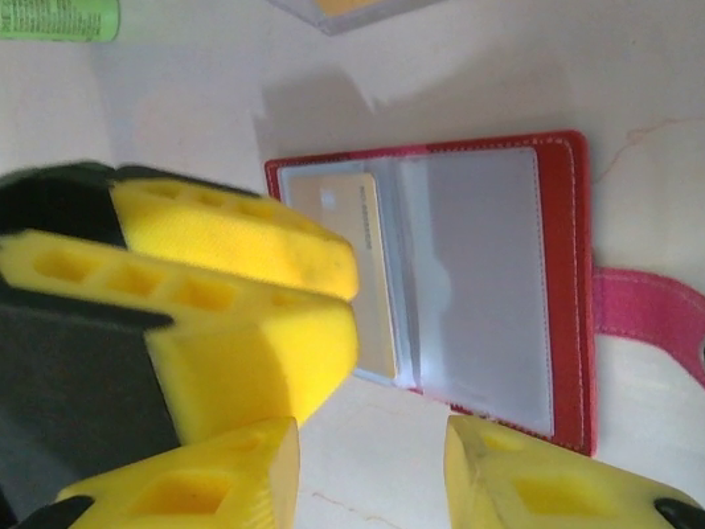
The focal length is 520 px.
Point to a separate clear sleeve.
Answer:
(341, 11)

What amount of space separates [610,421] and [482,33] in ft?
0.420

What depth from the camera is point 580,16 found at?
13.7 centimetres

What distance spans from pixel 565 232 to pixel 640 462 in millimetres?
76

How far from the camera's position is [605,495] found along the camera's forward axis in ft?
0.212

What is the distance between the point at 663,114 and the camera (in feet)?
0.422

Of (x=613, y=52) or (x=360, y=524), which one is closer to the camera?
(x=613, y=52)

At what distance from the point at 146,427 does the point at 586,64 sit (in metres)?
0.138

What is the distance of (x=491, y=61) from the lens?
0.523 ft

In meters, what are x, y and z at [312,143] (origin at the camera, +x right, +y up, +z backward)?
(-0.018, 0.054, -0.232)

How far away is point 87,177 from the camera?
0.129 meters

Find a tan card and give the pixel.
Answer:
[372,270]

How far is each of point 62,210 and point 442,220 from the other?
0.118 m

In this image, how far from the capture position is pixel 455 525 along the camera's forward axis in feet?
0.278

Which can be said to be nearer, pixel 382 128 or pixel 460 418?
pixel 460 418

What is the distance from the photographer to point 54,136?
52.5cm

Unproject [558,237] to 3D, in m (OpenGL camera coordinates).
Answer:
(0.060, 0.008, -0.150)

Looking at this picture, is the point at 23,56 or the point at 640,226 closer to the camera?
the point at 640,226

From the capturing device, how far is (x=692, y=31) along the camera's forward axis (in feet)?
0.393
